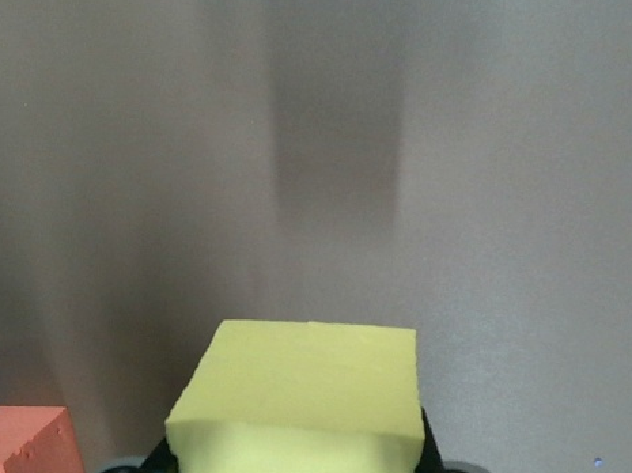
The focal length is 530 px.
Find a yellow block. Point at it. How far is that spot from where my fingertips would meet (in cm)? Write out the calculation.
Where the fingertips would meet: at (305, 448), depth: about 16.4 cm
Yellow block: at (296, 436), depth: about 12.2 cm
Forward = object depth - fingertip depth = 12.2 - 16.4 = -4.2 cm
Right of the fingertips: about 0.1 cm
Down from the fingertips: about -1.8 cm
Total distance = sqrt(forward^2 + right^2 + down^2) = sqrt((-4.2)^2 + 0.1^2 + (-1.8)^2) = 4.6 cm
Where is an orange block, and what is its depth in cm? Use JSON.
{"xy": [18, 441], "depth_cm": 33.7}
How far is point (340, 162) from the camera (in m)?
0.29
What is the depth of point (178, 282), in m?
0.33
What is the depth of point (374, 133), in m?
0.28
